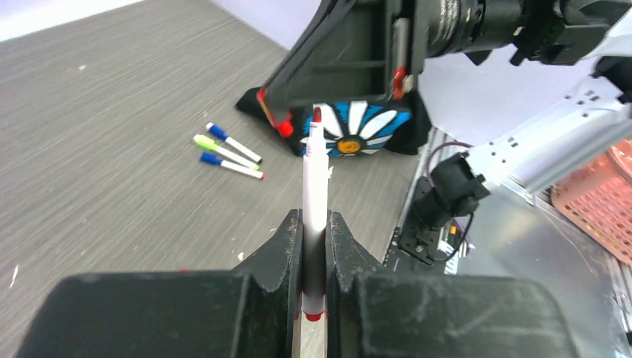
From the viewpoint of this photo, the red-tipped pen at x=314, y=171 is 11.4 cm away.
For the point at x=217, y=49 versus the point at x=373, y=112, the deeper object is the point at x=217, y=49.
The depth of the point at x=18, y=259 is 34.8 cm.
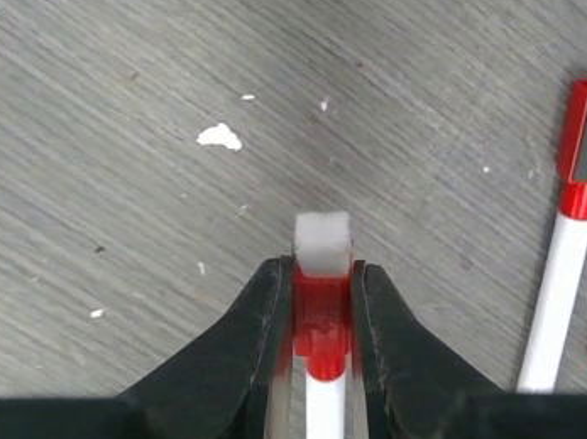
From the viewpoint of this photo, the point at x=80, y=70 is 17.6 cm away.
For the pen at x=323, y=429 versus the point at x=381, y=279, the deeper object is the pen at x=323, y=429.
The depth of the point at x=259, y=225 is 19.3 cm.
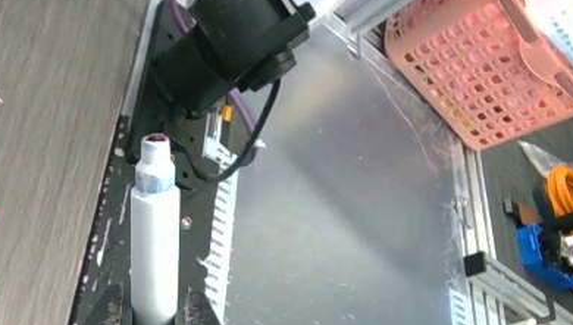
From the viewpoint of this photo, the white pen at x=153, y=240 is 11.1 cm away.
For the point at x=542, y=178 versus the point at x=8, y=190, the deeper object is the point at x=542, y=178.
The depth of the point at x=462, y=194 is 93.1 cm.
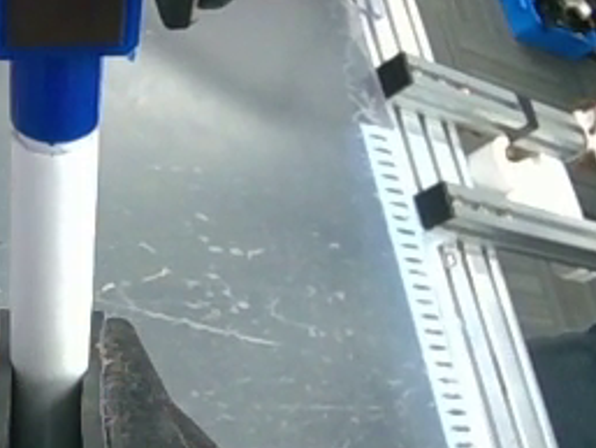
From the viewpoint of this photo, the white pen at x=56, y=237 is 10.1 cm away.
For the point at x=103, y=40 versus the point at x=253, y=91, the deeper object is the point at x=253, y=91.
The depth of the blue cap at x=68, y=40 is 8.7 cm.
